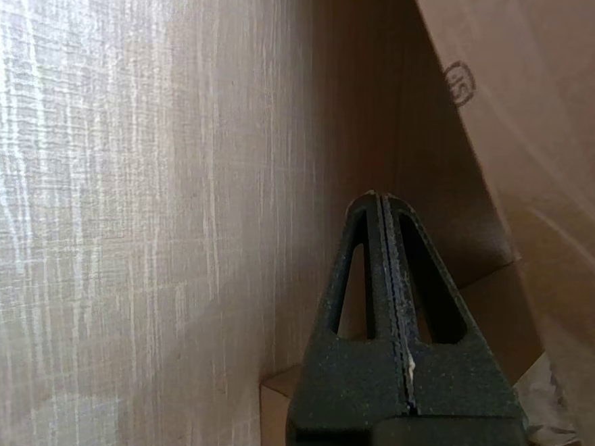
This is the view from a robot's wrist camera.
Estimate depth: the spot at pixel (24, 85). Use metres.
It's roughly 0.127 metres from the lens.
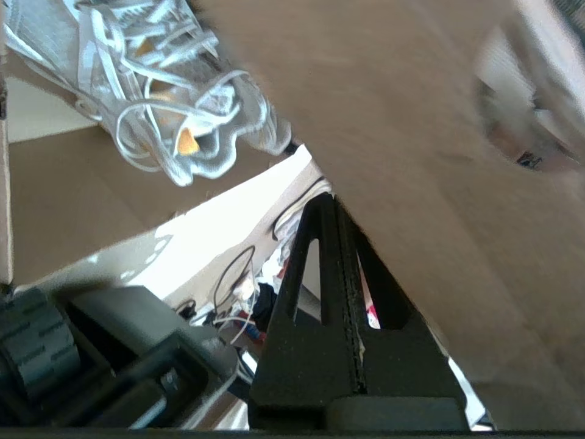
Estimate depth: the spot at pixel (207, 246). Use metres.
It's roughly 0.837 metres from the lens.
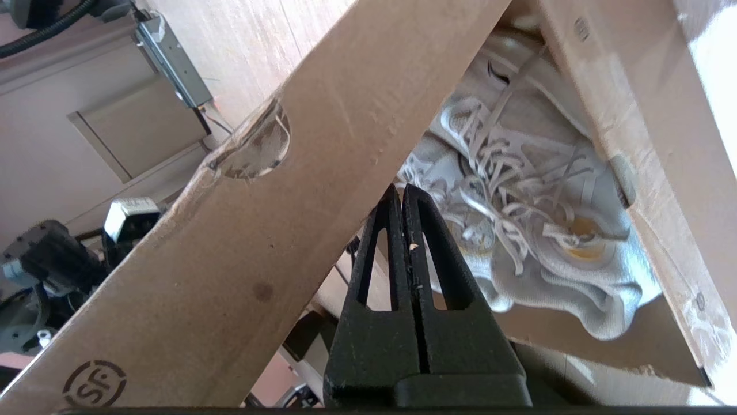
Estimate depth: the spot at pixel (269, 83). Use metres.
It's roughly 0.633 metres from the lens.
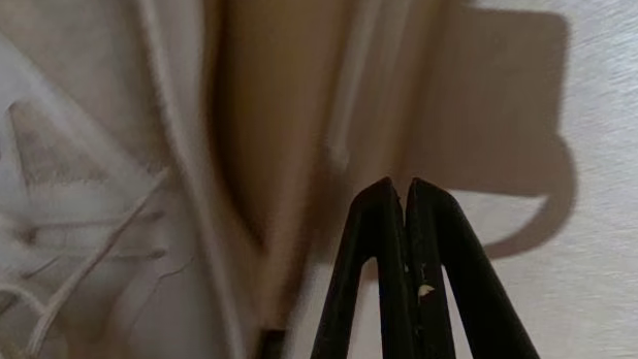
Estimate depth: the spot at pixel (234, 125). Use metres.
It's roughly 0.175 metres from the lens.
